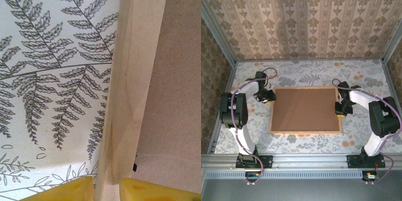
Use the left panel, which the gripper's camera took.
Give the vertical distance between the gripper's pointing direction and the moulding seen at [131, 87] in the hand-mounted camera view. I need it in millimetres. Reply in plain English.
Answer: 44 millimeters up in the tool frame.
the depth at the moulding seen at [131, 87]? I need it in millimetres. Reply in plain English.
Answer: Around 93 millimeters.
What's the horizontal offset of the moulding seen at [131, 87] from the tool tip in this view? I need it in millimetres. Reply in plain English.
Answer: 8 millimeters right, roughly.
